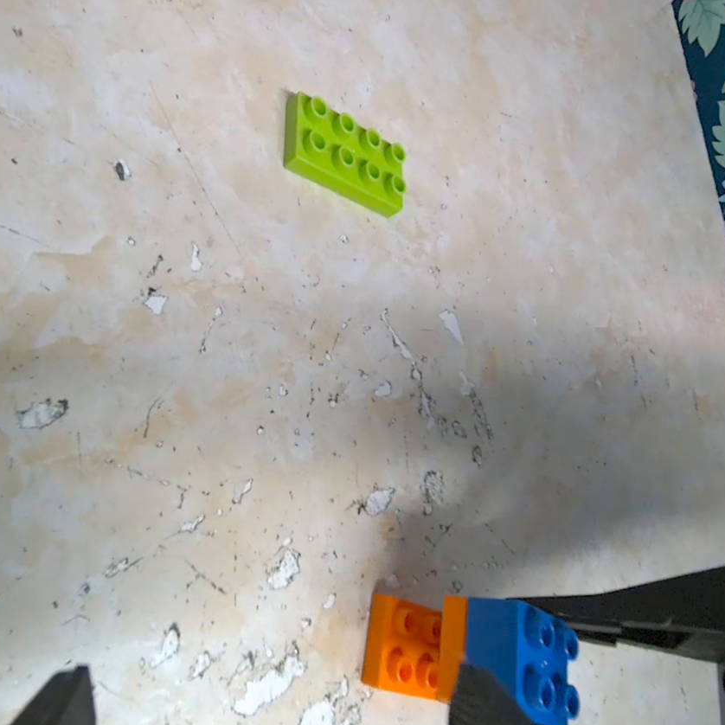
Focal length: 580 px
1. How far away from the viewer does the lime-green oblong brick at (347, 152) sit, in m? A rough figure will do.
0.26 m.
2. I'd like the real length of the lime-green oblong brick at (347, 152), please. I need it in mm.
67 mm.
